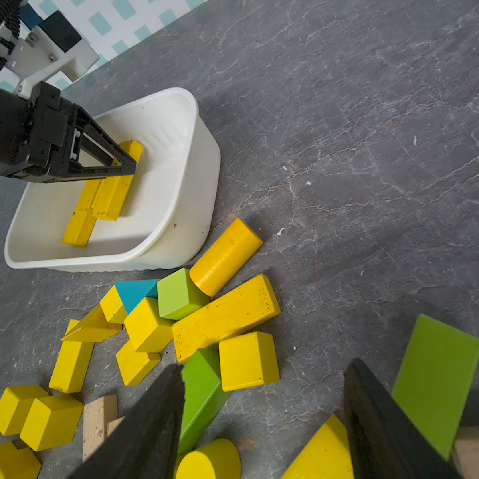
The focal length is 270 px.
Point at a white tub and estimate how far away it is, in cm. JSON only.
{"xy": [156, 236], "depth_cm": 21.2}
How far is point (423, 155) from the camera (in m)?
0.202
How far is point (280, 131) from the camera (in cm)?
27.1
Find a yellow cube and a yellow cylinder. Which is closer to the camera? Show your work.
Yellow cube: at (246, 353), depth ≈ 17.6 cm
Yellow cylinder: at (238, 242), depth ≈ 21.5 cm
Compare the depths: 17.6 < 21.5
Answer: yellow cube
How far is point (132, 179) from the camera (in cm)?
34.4
